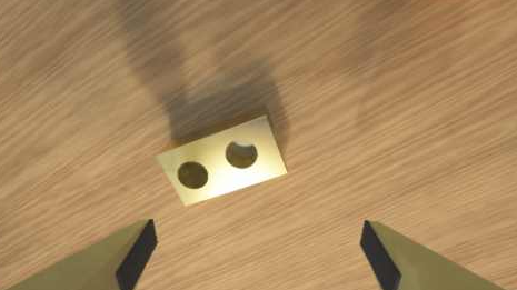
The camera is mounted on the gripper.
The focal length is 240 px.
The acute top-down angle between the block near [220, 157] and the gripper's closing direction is 21 deg.
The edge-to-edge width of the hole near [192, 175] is 17 millimetres.
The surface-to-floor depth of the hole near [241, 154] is 12 millimetres.
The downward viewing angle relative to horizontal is 68 deg.
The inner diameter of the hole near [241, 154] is 17 millimetres.
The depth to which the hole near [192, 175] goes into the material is 19 millimetres.
